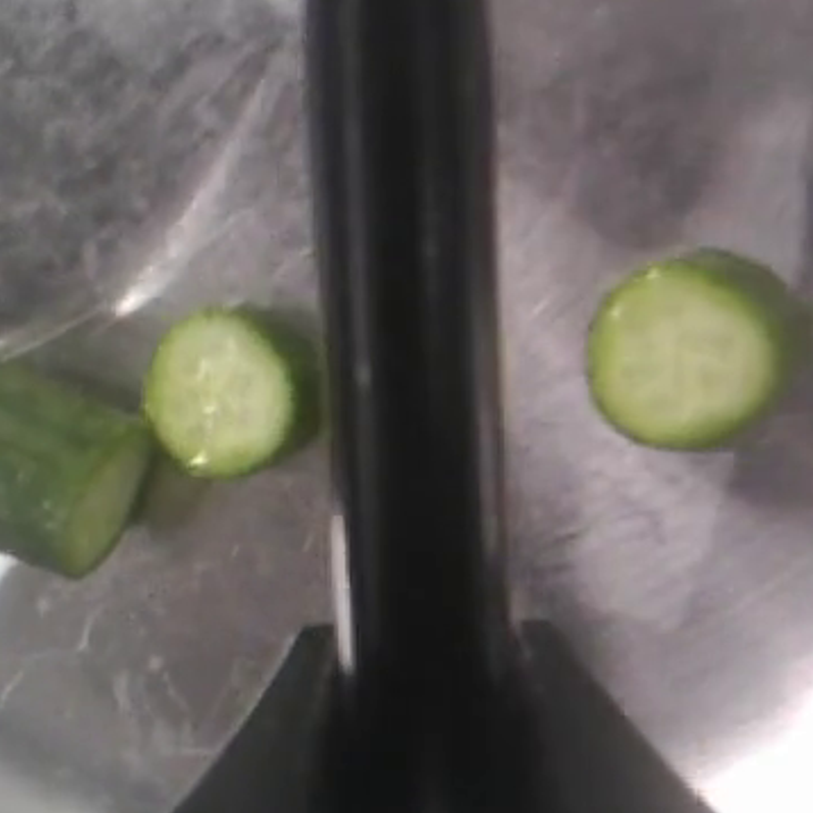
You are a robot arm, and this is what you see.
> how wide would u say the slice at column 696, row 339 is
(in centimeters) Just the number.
2.2
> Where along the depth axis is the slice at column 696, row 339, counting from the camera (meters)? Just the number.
0.125
